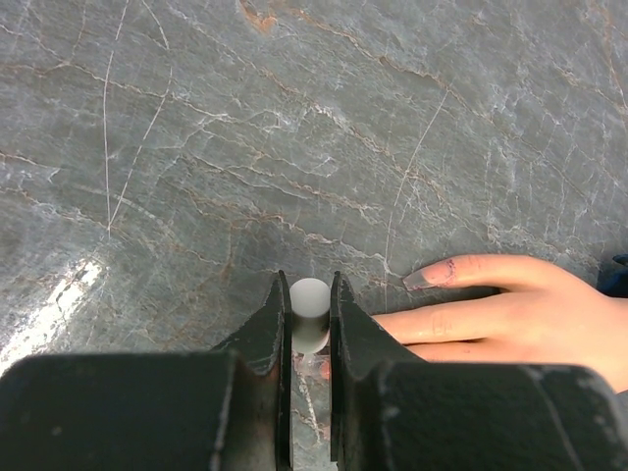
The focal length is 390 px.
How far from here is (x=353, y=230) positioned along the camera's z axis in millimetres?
190

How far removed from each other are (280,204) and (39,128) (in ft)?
0.322

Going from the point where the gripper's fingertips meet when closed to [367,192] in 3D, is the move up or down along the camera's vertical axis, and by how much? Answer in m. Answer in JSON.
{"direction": "up", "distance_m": 0.041}

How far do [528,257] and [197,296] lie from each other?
0.549 ft

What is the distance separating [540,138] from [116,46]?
9.77 inches

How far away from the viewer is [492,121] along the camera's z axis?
0.774ft

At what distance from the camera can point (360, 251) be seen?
0.190 meters

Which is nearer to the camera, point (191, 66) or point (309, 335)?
point (309, 335)

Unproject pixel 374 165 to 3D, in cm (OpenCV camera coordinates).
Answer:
(2.8, -3.7, 19.9)

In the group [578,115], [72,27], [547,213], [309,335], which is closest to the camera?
[309,335]

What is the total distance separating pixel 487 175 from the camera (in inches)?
8.98

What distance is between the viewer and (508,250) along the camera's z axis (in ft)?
0.744

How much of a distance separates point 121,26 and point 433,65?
16.3 cm

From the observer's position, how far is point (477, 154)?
22.7 centimetres

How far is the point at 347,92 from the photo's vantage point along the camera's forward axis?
0.199 metres

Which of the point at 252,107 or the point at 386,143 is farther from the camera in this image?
the point at 386,143

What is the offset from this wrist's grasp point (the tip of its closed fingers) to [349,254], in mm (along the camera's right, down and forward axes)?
(16, -10, 38)

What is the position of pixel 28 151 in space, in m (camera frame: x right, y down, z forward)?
(-0.109, -0.032, 0.143)

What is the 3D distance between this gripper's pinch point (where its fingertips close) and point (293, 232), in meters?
0.037

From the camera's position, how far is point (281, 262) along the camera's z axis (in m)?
0.174

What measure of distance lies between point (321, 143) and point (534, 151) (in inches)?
5.90

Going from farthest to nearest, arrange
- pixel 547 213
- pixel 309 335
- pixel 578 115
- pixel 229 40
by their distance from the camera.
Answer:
pixel 578 115 > pixel 547 213 > pixel 229 40 > pixel 309 335

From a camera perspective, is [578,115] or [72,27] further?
[578,115]

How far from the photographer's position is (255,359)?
0.242 feet

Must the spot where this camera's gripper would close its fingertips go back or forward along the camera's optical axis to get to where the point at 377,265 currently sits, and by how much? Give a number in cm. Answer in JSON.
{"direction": "forward", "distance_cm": 4.3}

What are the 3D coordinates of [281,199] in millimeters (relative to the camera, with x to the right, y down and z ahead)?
(-18, -17, 178)

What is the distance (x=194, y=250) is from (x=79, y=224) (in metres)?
0.044
